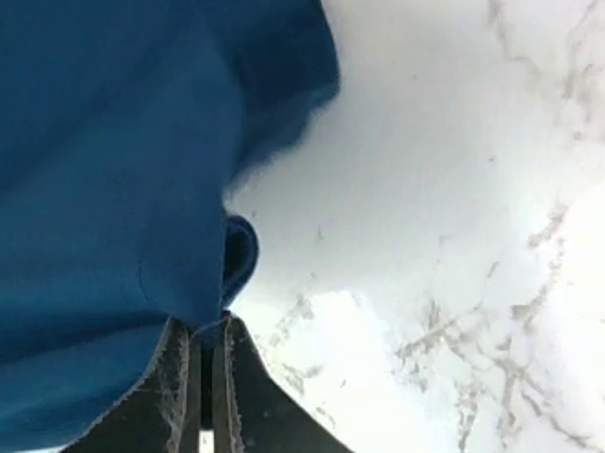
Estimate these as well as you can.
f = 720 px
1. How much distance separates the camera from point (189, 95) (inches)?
about 10.1 inches
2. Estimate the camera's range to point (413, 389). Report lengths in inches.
about 10.3 inches
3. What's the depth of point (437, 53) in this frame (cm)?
about 24.8 centimetres
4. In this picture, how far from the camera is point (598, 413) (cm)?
about 24.1 centimetres
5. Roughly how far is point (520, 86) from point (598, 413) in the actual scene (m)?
about 0.109 metres
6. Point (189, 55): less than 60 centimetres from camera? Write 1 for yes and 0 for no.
1
